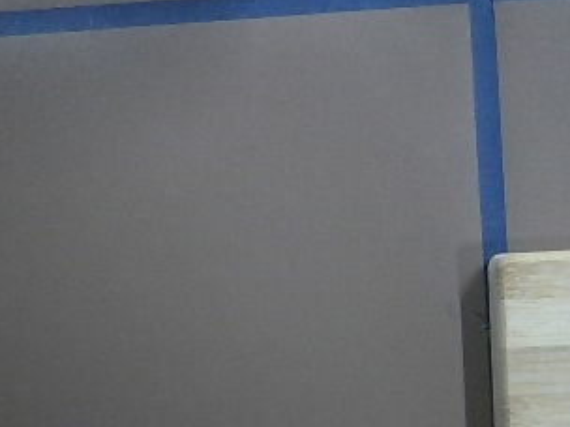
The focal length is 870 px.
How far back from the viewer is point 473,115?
35.1 centimetres

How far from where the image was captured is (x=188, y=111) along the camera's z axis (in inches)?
13.88

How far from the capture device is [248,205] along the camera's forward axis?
35.0cm

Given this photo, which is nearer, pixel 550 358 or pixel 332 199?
pixel 550 358

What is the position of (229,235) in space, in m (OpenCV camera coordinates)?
(-0.022, 0.009, 0.349)

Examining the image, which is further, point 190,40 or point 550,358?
point 190,40

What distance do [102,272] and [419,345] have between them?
130 millimetres

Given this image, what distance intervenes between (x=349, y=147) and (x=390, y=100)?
0.025 m

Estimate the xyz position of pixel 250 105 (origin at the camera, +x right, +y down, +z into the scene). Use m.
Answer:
(-0.014, -0.043, 0.353)

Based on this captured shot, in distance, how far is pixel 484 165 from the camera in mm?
350

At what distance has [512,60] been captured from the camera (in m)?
0.352

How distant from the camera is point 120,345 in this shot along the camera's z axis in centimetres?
34.6

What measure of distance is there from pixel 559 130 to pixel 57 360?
0.220m

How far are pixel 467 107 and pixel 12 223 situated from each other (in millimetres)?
188

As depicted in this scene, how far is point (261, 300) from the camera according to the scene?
0.347m

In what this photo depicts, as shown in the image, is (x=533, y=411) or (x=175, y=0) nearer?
(x=533, y=411)

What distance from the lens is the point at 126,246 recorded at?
1.145 feet

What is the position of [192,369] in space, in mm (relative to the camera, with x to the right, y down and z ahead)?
(-37, 63, 345)

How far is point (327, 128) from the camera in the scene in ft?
1.153

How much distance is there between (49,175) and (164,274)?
6.1 cm

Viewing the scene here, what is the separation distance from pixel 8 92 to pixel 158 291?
100 millimetres
